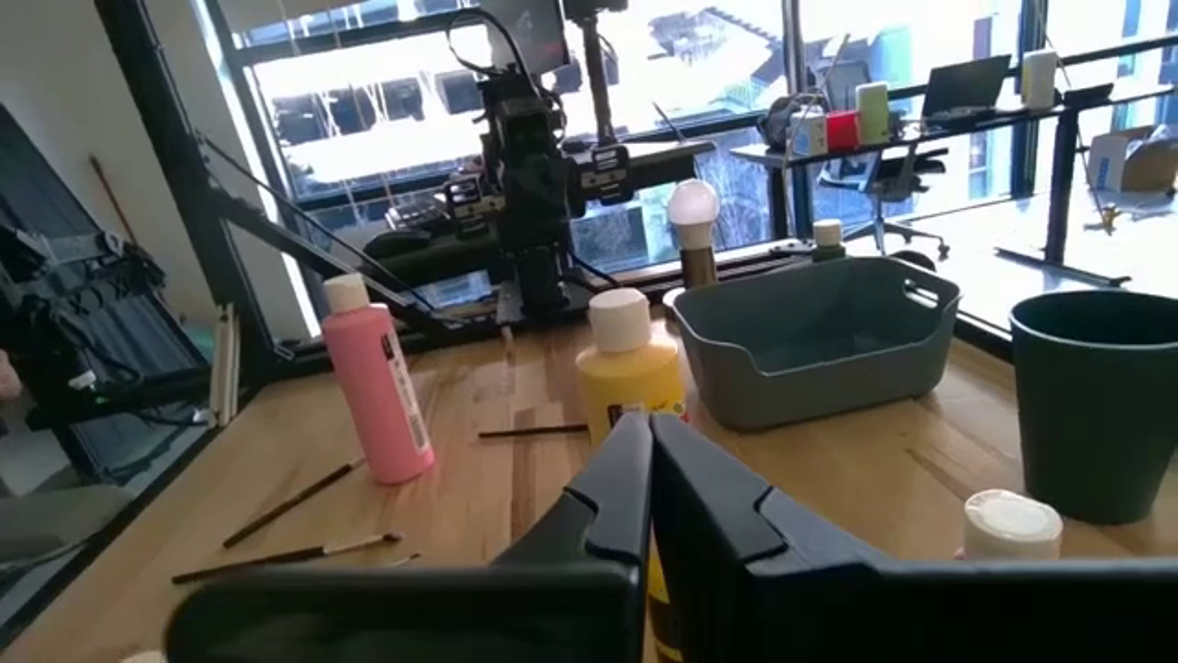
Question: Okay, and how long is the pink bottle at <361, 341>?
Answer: around 16.3 centimeters

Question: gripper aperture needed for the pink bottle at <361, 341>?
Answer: around 4.7 centimeters

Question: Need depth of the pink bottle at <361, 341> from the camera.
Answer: around 43.0 centimeters

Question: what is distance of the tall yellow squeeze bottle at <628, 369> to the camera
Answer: around 26.8 centimeters

